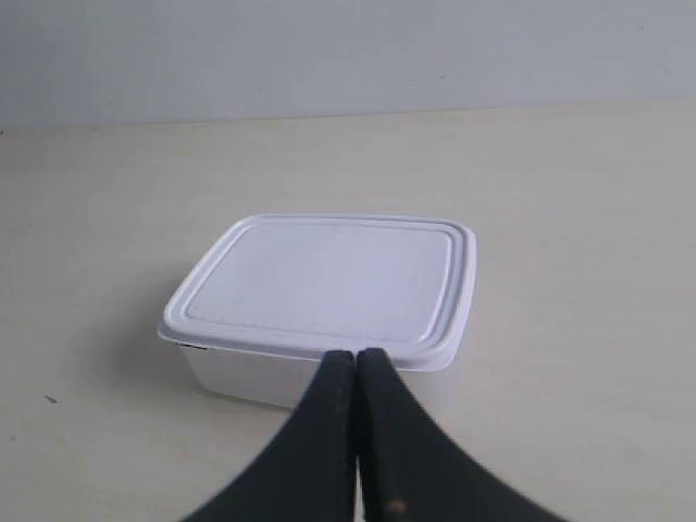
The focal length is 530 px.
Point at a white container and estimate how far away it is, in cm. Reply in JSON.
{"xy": [290, 287], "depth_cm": 34.3}
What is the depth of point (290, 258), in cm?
36.9
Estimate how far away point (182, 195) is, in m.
0.608
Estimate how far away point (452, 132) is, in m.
0.639
